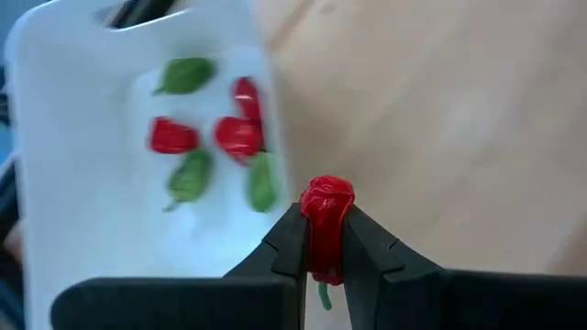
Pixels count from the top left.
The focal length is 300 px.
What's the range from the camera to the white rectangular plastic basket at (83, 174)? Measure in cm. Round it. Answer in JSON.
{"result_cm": 18}
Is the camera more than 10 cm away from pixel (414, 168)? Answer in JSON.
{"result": true}
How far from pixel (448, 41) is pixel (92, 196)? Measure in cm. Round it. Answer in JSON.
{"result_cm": 25}
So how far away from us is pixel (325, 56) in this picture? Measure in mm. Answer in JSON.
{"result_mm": 214}
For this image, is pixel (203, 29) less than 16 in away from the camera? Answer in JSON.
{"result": true}
